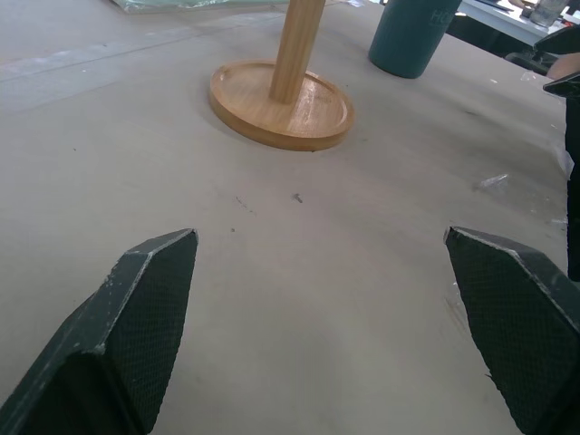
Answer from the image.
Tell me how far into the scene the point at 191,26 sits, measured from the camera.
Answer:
38.9 centimetres.
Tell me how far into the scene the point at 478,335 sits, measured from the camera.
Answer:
8.2 centimetres.
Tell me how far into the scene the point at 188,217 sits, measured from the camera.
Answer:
18.6 centimetres.
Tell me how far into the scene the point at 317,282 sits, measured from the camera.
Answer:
17.7 centimetres.
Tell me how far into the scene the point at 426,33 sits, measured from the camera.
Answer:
39.4 centimetres.
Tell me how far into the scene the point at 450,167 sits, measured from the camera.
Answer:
30.9 centimetres.
